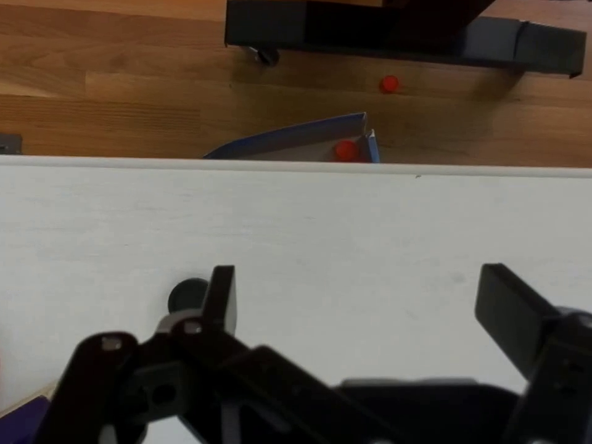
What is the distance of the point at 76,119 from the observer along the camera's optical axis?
88.6 centimetres

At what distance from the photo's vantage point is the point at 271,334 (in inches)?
11.17

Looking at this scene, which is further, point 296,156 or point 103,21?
point 103,21

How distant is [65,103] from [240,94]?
35.0 cm

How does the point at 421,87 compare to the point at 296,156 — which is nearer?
the point at 296,156

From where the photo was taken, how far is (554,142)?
0.948 meters

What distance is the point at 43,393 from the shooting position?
0.809 ft

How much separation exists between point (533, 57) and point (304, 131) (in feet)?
1.451

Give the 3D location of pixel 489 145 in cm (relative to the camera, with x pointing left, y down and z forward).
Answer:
(-39.2, -15.6, 93.9)

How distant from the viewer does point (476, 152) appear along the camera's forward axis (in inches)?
36.95

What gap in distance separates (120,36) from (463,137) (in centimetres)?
71.5

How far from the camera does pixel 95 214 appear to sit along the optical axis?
272 millimetres

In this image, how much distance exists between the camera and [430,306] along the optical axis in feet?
0.955

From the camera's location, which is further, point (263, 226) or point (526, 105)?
point (526, 105)

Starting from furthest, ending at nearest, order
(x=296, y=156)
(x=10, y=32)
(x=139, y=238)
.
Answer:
1. (x=10, y=32)
2. (x=296, y=156)
3. (x=139, y=238)

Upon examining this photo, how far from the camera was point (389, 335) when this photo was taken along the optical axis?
0.290 metres

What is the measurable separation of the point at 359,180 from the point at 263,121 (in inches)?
25.82

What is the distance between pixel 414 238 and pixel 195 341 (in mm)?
208

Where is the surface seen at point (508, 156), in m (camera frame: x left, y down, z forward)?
(-0.431, -0.132, 0.943)

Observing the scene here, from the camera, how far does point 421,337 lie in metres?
0.291

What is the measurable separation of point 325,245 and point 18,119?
855mm

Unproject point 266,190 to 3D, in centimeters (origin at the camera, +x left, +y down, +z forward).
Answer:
(1.8, -1.9, 28.1)

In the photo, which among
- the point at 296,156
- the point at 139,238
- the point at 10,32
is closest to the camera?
the point at 139,238
